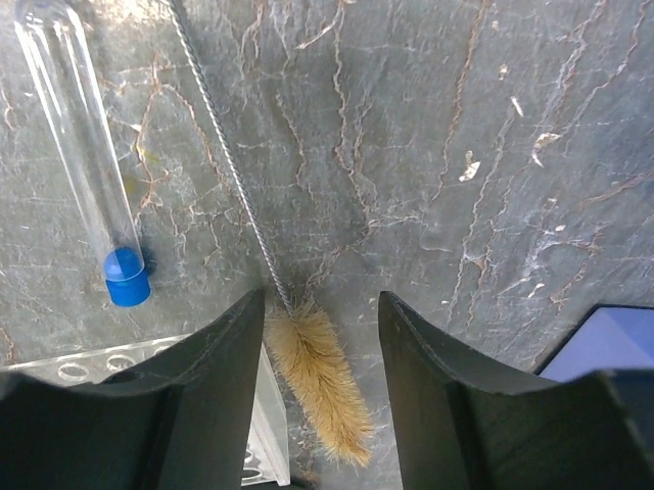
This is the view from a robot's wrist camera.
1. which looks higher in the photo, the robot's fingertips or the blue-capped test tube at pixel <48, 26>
The blue-capped test tube at pixel <48, 26>.
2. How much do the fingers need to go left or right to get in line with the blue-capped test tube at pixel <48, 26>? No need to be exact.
Left: 6 cm.
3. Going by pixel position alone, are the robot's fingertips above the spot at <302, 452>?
Yes.
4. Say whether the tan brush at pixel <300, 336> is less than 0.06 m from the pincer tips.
Yes.
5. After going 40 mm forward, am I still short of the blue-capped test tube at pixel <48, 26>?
No.
